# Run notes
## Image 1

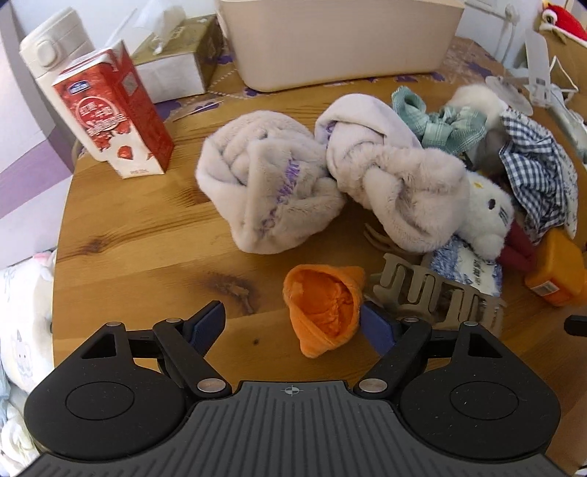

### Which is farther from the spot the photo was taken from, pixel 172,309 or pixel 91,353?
pixel 172,309

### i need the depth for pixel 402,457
37 millimetres

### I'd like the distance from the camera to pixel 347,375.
146 millimetres

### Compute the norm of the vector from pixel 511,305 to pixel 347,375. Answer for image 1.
125 millimetres

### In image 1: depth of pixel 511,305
142 millimetres

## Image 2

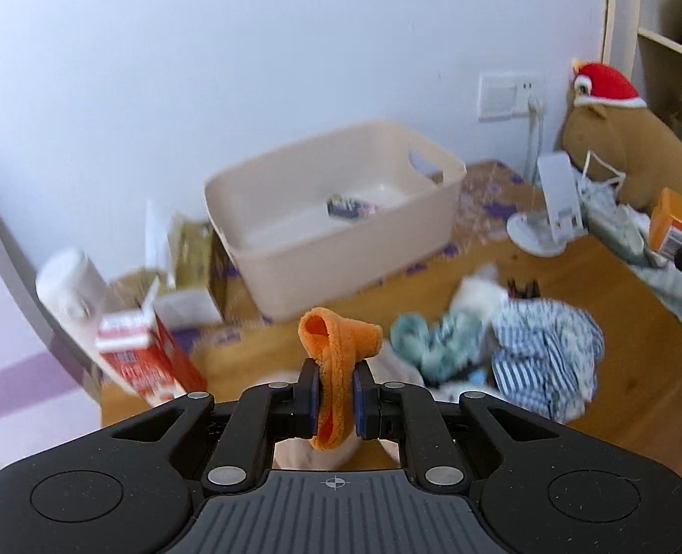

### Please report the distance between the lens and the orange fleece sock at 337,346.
128 millimetres

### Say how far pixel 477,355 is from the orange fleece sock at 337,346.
250 millimetres

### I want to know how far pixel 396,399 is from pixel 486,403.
26 millimetres

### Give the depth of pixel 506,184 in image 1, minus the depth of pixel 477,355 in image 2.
-158 millimetres

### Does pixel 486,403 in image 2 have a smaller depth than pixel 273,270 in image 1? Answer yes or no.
yes

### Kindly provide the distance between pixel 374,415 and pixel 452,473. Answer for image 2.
42 millimetres

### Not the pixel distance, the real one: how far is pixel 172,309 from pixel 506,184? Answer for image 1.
277 millimetres

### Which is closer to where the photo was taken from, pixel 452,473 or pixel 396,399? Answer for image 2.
pixel 452,473

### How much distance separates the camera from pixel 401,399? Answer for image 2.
97 millimetres

